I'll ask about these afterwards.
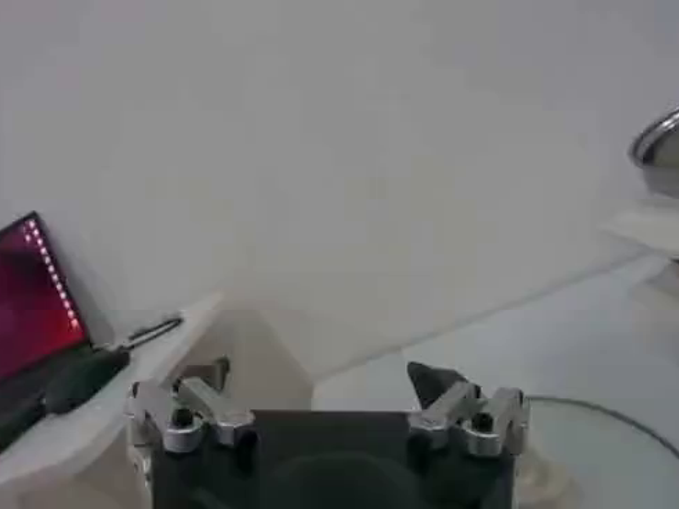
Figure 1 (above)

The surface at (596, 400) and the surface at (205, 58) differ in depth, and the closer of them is the surface at (596, 400).
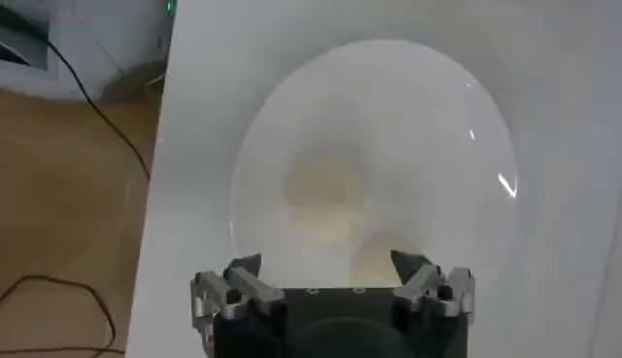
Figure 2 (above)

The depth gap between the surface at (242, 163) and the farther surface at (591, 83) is 12 cm.
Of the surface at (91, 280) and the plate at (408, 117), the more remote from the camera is the surface at (91, 280).
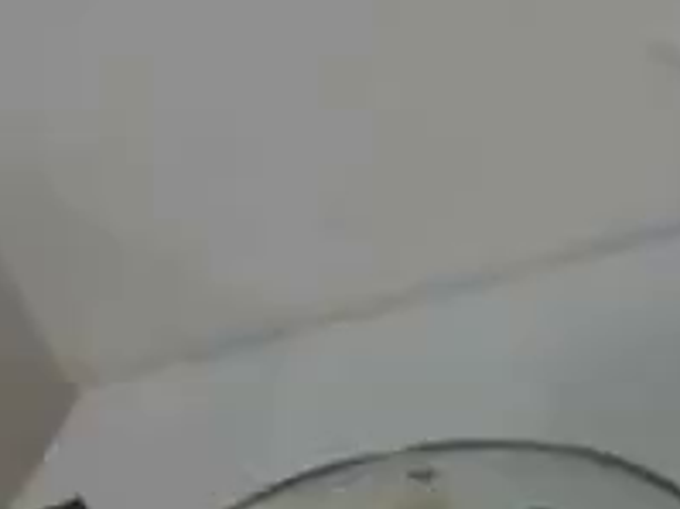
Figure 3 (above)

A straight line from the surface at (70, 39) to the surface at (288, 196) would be 17 cm long.
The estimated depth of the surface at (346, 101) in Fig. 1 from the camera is 64 cm.
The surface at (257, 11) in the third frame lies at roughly 70 cm from the camera.
